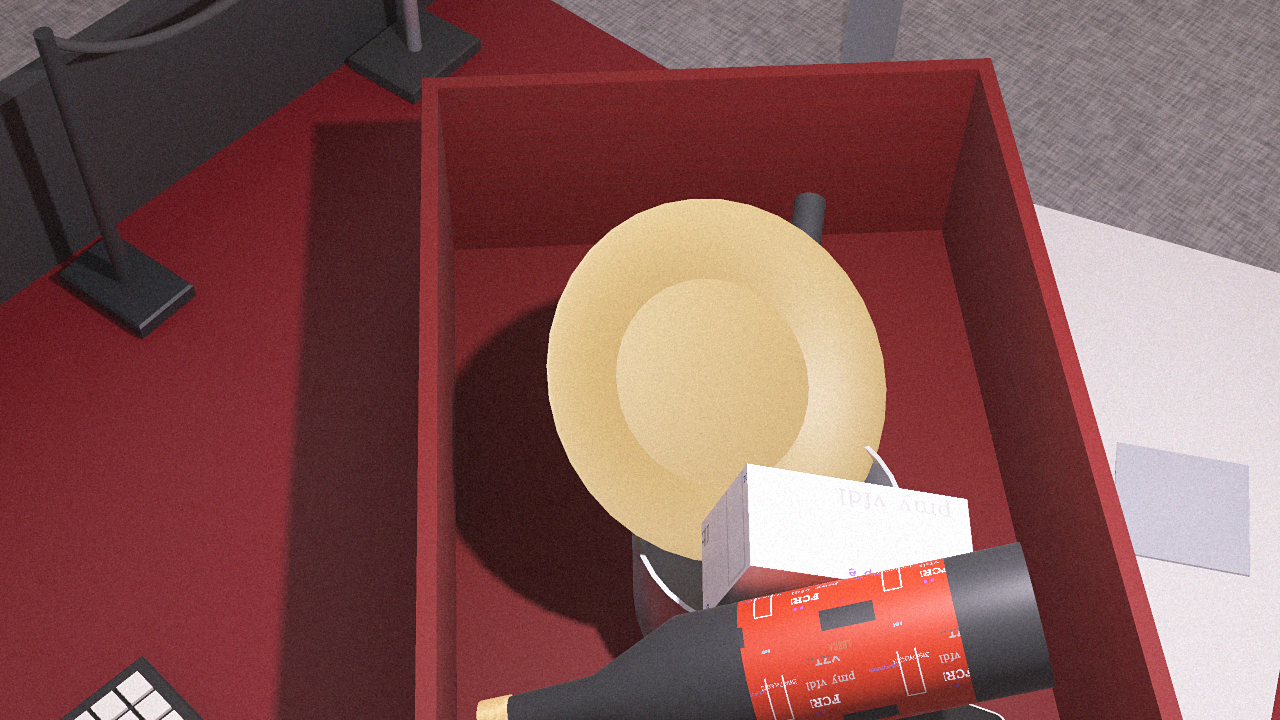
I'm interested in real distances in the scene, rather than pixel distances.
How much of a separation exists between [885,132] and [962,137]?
5.9 centimetres

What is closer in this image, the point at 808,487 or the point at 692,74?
the point at 808,487

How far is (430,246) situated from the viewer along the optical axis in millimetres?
1088

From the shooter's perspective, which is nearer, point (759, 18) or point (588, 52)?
point (588, 52)

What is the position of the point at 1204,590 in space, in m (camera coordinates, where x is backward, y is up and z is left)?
(-1.139, -0.154, -0.376)

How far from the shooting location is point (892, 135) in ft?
4.09

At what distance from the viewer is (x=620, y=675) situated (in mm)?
899

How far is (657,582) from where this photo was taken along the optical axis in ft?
3.35

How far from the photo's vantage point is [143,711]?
1.05 meters

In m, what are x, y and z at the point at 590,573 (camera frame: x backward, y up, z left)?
(-1.135, -0.142, 0.033)

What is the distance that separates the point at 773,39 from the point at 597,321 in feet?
5.43

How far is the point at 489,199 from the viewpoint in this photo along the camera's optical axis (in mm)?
1268

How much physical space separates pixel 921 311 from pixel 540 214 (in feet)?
0.97

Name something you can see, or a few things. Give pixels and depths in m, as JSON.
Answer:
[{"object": "tile", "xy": [1185, 508], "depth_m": 1.176}]

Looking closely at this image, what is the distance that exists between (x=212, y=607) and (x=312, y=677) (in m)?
0.09

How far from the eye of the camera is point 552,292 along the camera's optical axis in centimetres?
128.5

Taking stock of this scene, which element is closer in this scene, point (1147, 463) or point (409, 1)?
point (1147, 463)

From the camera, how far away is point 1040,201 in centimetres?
241.3
